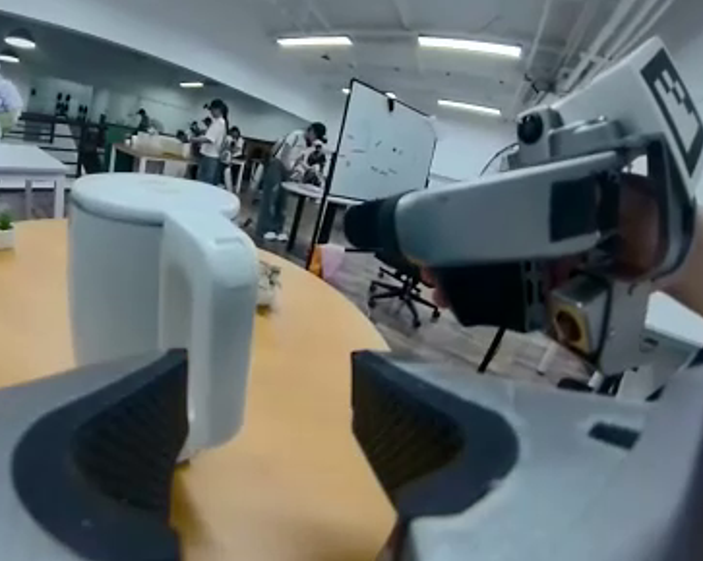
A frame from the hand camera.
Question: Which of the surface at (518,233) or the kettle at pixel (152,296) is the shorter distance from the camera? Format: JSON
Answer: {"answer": "surface at (518,233)"}

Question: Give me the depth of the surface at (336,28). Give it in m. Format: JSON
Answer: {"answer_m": 3.519}

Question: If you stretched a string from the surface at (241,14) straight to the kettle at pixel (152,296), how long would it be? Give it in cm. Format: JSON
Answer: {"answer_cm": 511.6}

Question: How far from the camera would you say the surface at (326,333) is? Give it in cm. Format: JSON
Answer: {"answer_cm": 54.2}

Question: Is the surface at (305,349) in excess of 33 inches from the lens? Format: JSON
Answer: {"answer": false}

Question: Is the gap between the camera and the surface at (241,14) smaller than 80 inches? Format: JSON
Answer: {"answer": false}

